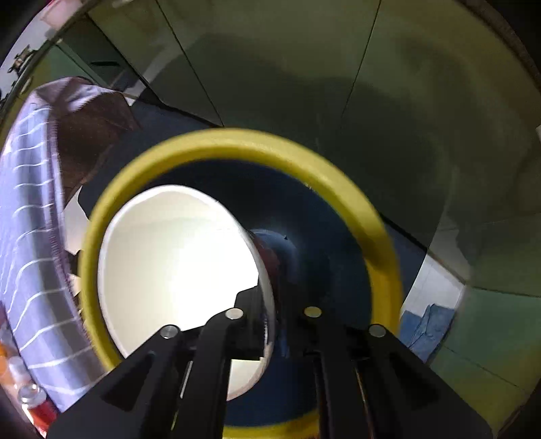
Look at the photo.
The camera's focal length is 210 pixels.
How far does the camera sit from the point at (347,120)? Measure in meters. -> Roughly 0.336 m
From the camera's point of view, is the blue rag near (426,324) or the point at (353,73) farther away? -> The blue rag near (426,324)
what is distance of the point at (303,73) to the camera
Measure in meters. -> Roughly 0.279 m
Report the depth value at the point at (149,125). Measure in meters. -> Roughly 0.892 m
Is the point at (271,84) further back in the scene than the point at (336,145)? (yes/no) -> No
i need the depth for the point at (196,54)
Measure in meters. -> Roughly 0.339 m
